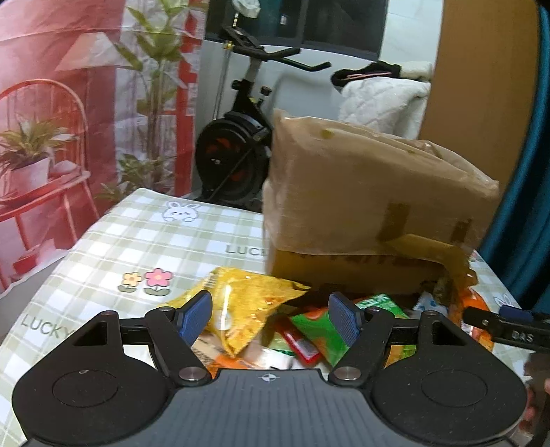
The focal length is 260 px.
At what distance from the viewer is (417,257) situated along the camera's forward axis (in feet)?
0.94

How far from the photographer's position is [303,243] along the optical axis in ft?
0.93

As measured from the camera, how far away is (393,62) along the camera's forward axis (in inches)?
43.25

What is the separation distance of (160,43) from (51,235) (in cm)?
81.0

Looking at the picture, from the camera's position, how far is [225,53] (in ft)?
4.97

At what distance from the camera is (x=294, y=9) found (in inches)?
53.20

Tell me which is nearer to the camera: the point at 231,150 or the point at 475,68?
the point at 475,68

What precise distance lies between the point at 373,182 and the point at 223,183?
1322 millimetres

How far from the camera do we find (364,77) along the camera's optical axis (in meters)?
0.92

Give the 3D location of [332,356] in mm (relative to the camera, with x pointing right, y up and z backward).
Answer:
(53, -122, -218)

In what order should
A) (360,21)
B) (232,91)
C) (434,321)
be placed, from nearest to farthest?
(434,321)
(360,21)
(232,91)

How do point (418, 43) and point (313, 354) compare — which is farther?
point (418, 43)

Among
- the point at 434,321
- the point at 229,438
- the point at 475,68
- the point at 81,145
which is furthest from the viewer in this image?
the point at 81,145

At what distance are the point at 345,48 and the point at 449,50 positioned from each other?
95.6 centimetres

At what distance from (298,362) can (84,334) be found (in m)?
0.22

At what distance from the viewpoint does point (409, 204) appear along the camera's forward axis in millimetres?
259

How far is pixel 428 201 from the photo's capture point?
25.7cm

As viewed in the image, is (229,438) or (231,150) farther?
(231,150)

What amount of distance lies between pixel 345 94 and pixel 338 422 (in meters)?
1.08

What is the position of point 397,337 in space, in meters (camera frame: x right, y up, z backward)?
(0.046, -0.042, -0.085)

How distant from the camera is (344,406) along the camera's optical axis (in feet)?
0.15

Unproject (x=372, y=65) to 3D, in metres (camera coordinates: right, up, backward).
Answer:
(0.415, 0.680, -0.929)

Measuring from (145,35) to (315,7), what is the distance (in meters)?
1.19
